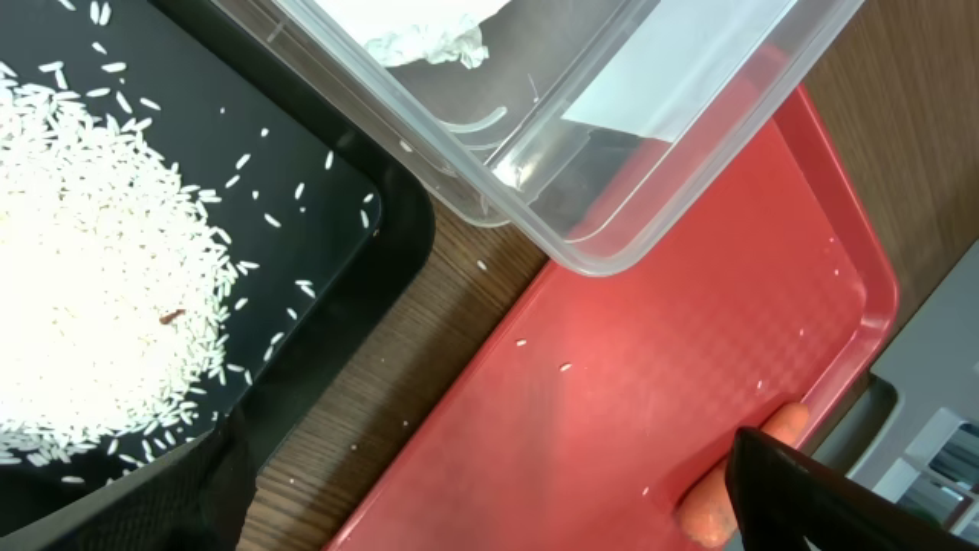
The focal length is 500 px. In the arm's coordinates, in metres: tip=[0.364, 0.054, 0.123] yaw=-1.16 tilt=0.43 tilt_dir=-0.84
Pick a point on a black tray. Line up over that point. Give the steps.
Black tray: at (354, 230)
Spot straight below the gripper: (364, 265)
Error right in the picture: about -0.002 m
Error up in the picture: about 0.015 m
Picture right, in the arm's axes = (cos(yaw), sin(yaw)) = (cos(-1.16), sin(-1.16)) = (0.399, -0.917)
Picture up, in the arm's axes = (-sin(yaw), cos(yaw)) = (0.917, 0.399)
Move = error right * picture right + error up * picture up = -0.002 * (0.399, -0.917) + 0.015 * (0.917, 0.399) = (0.013, 0.008) m
Goal = tip + move = (0.364, 0.054) + (0.013, 0.008) = (0.377, 0.062) m
Distance to move = sqrt(0.013^2 + 0.008^2) = 0.015 m
Lined up before moving (within 0.02 m)? 0.015 < 0.02, so yes
